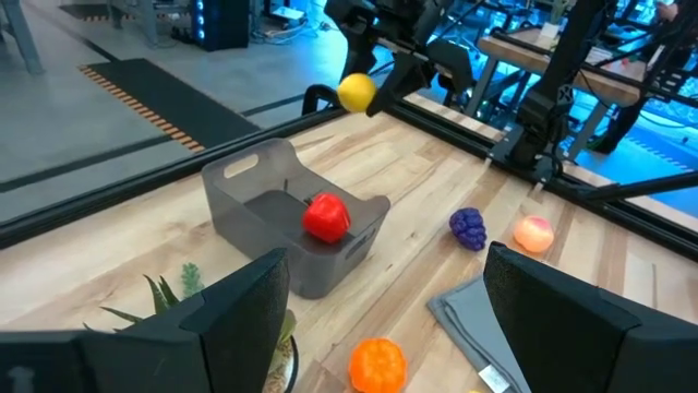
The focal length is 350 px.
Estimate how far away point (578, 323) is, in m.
0.066
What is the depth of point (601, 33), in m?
0.556
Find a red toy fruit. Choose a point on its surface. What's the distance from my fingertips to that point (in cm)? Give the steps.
Where the fingertips would meet: at (385, 261), depth: about 11.0 cm
Red toy fruit: at (325, 217), depth: about 42.8 cm
Forward = object depth - fingertip depth = 42.8 - 11.0 = 31.8 cm
Right of the fingertips: about -4.3 cm
Down from the fingertips: about 0.2 cm
Straight-line distance = sqrt(forward^2 + right^2 + down^2) = sqrt(31.8^2 + (-4.3)^2 + 0.2^2) = 32.1 cm
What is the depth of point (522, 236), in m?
0.524
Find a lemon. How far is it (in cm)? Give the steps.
Pixel: (357, 88)
Edges: (346, 108), (366, 74)
Size in pixels = sqrt((366 - 346)^2 + (108 - 74)^2) = 39 px
Physical size: about 4.3 cm
Depth = focal length * physical size / size in pixels = 350 * 4.3 / 39 = 38.6 cm
